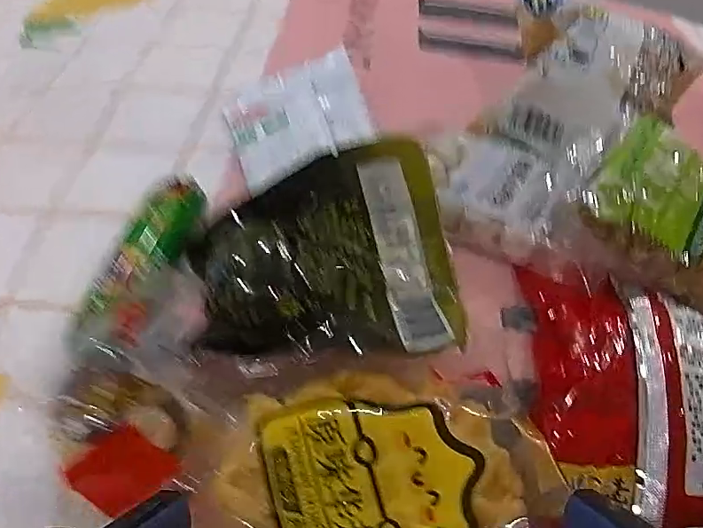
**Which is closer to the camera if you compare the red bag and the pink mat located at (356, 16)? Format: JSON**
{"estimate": "red bag"}

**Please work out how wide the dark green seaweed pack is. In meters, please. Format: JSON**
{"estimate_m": 0.080}

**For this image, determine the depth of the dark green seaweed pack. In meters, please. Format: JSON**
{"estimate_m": 0.207}

